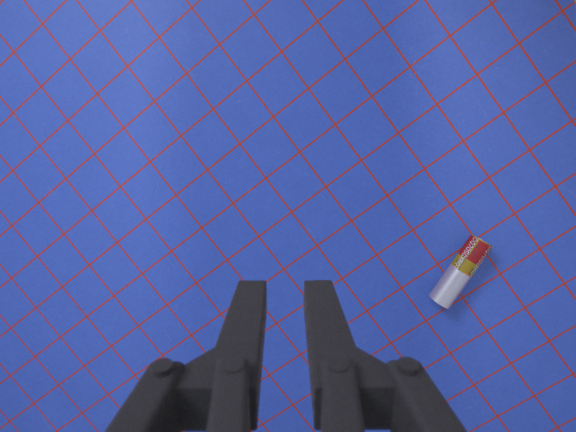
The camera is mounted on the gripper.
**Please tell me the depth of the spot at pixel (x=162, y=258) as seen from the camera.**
Somewhere near 40.1 centimetres.

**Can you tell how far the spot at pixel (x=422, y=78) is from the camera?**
About 34.9 centimetres from the camera.

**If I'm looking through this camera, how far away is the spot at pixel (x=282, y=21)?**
It's roughly 35.3 centimetres from the lens.

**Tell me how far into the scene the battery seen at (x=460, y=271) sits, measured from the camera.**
Estimated at 35.2 centimetres.

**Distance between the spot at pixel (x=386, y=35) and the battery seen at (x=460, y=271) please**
Around 22.1 centimetres, point to point.

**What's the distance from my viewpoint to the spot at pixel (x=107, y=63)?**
Its depth is about 37.5 centimetres.

